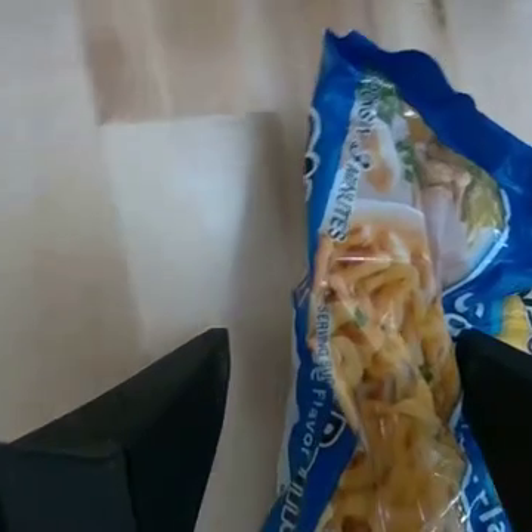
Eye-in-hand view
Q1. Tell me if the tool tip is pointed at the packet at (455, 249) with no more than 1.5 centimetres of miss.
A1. no

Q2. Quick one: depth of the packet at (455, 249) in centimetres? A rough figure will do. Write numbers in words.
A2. ten centimetres

